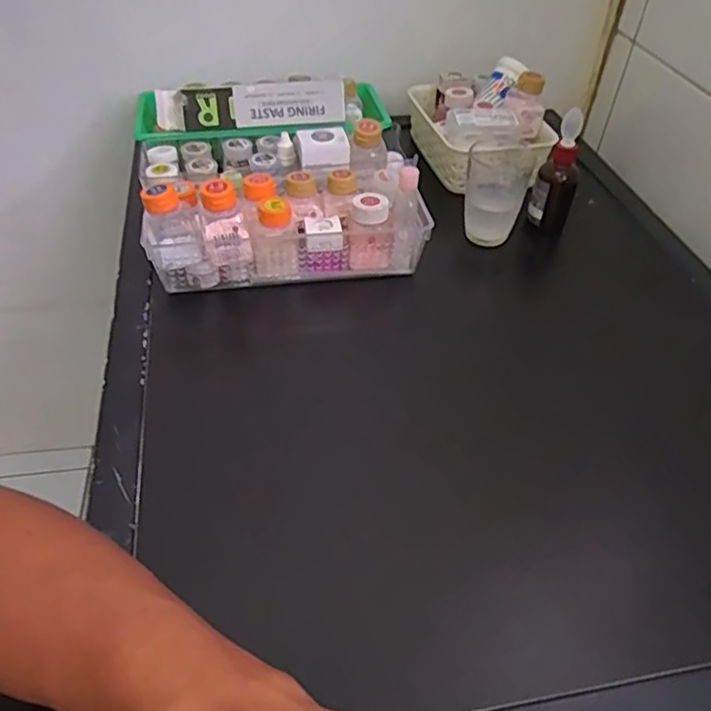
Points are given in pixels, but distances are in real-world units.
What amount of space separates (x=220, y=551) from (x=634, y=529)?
523 millimetres

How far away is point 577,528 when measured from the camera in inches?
31.27

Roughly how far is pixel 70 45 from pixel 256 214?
0.680ft

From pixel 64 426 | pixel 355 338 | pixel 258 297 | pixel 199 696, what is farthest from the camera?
pixel 64 426

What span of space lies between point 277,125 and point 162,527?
1.694 feet

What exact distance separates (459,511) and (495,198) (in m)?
0.399

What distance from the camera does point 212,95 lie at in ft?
2.189

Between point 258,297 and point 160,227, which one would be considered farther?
point 258,297

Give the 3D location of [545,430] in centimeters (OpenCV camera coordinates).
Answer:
(23.3, 9.2, 77.1)

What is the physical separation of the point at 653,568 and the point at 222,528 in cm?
54.3

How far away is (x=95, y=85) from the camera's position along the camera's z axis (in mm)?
639

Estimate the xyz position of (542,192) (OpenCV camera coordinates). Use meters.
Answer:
(0.195, -0.170, 0.654)

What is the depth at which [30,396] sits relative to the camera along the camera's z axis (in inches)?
42.79

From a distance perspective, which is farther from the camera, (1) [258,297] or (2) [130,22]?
(1) [258,297]

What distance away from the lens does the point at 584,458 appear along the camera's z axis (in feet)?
2.540

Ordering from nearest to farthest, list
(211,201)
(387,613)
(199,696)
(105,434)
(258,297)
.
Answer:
(199,696)
(105,434)
(211,201)
(258,297)
(387,613)

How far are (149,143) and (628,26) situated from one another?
62.8cm

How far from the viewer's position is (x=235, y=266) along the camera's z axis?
1.884 feet

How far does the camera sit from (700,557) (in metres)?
0.766

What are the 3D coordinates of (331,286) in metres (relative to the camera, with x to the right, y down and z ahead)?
(-0.024, -0.069, 0.618)

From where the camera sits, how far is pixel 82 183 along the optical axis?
83.7 cm

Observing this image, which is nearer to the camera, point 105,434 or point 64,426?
point 105,434

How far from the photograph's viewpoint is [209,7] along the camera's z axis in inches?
20.65
